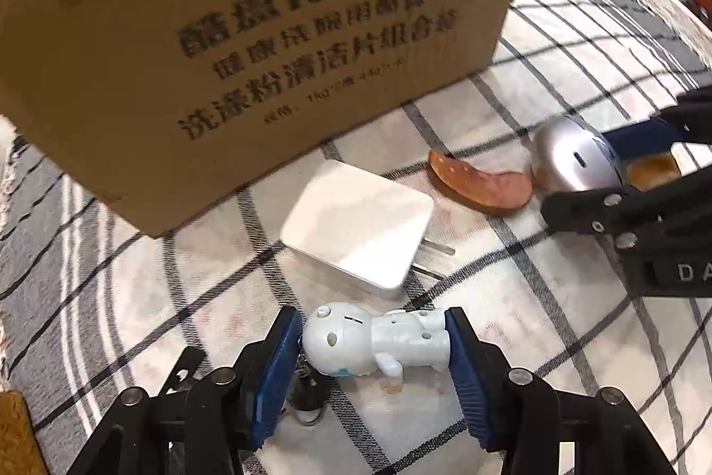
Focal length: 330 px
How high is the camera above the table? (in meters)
0.14 metres.
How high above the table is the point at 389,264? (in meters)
0.02 metres.
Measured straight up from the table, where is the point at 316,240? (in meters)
0.02 metres.
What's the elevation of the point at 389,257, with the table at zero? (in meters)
0.02 metres.
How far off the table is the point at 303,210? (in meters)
0.02 metres.
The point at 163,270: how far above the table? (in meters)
0.00 metres.
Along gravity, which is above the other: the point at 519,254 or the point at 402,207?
The point at 402,207.
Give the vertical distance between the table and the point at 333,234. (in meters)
0.02 metres.
